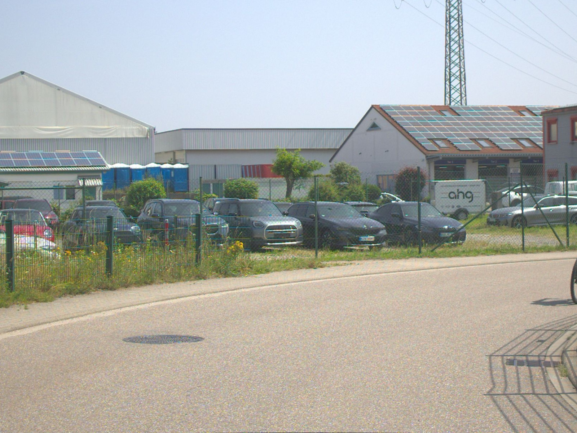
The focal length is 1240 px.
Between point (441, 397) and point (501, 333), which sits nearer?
point (441, 397)

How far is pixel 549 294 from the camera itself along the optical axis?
19302 millimetres

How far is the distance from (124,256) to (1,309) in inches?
133

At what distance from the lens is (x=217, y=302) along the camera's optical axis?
17.5 meters

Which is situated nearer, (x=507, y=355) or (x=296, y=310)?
(x=507, y=355)

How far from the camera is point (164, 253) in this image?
862 inches

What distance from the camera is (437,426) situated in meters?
8.33

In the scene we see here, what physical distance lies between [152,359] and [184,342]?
1420 millimetres

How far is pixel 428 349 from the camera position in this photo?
12.6 meters

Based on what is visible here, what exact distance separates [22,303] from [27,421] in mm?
7899

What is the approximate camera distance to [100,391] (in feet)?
31.8

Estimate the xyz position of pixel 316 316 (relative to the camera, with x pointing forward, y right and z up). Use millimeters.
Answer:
(15762, 350, -1270)

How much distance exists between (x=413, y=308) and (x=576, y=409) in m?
7.79

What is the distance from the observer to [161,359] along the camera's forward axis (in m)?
11.7

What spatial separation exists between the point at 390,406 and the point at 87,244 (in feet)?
33.0

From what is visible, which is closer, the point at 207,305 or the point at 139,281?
the point at 207,305

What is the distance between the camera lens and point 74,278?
1809 centimetres

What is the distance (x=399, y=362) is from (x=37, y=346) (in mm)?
3664

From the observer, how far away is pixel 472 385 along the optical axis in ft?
33.3

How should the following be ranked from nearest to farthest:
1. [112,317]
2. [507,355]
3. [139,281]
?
[507,355]
[112,317]
[139,281]

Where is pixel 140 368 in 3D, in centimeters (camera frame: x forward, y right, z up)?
(1102, -131, -134)

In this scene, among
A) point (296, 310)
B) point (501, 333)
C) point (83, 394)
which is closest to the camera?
point (83, 394)

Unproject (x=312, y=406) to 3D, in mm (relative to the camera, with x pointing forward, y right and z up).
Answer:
(9115, 177, -1389)
